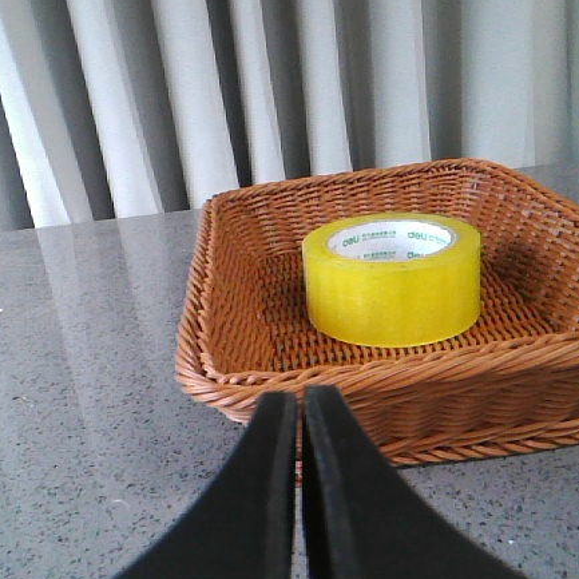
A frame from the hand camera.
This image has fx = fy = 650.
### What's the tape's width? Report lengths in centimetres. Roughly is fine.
10 centimeters.

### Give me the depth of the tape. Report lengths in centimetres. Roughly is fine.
36 centimeters.

